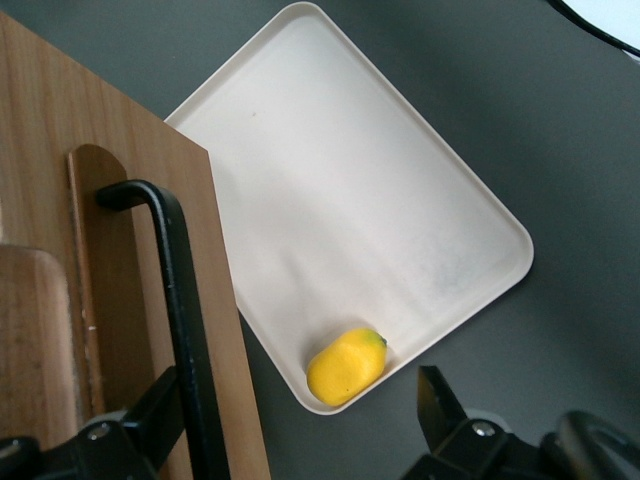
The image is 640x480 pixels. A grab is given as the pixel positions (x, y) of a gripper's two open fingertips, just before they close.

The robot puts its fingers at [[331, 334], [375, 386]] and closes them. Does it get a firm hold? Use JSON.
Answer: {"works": true}

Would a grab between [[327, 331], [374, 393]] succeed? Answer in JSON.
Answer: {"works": true}

